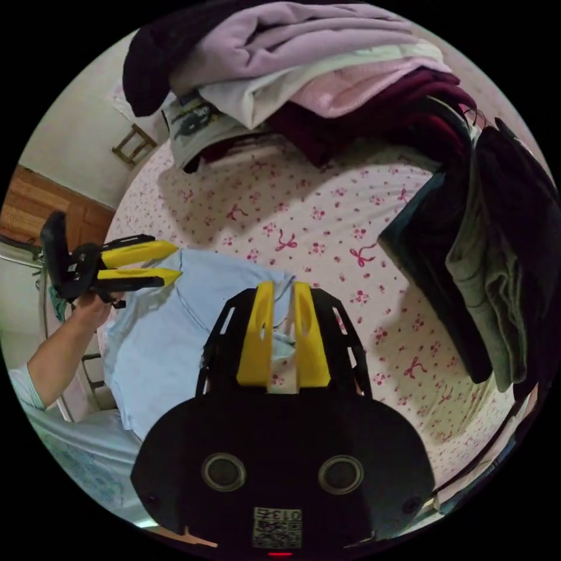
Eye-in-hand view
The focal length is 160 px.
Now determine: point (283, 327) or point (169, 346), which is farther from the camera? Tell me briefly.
It's point (169, 346).
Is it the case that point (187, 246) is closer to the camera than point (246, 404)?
no
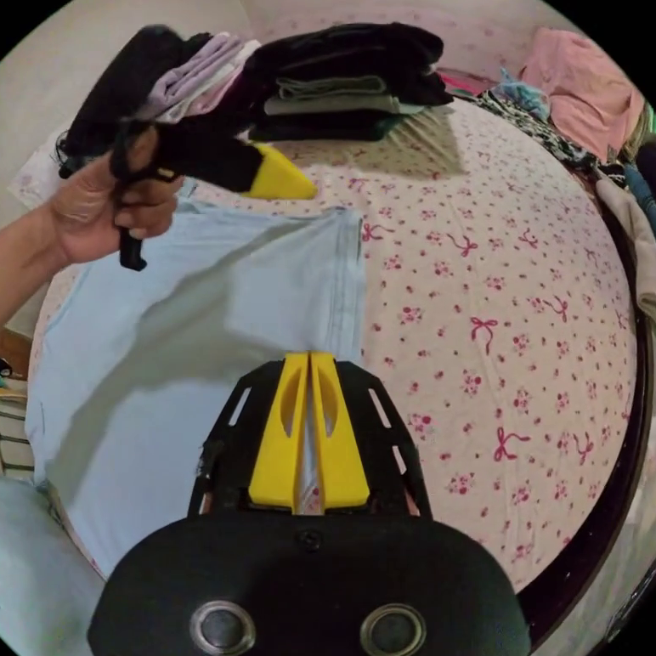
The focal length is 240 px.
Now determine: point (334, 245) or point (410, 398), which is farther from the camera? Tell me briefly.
It's point (334, 245).
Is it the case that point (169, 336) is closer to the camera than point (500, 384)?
no
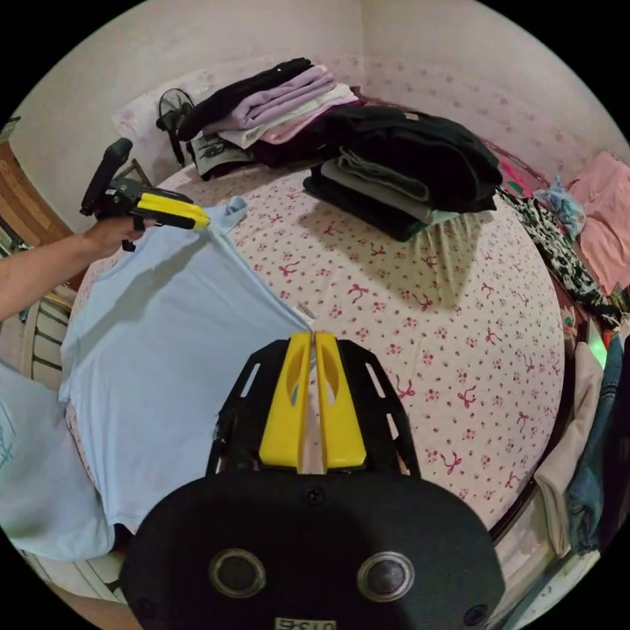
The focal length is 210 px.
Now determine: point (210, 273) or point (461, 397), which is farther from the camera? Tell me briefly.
It's point (210, 273).
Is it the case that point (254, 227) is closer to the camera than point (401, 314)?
no
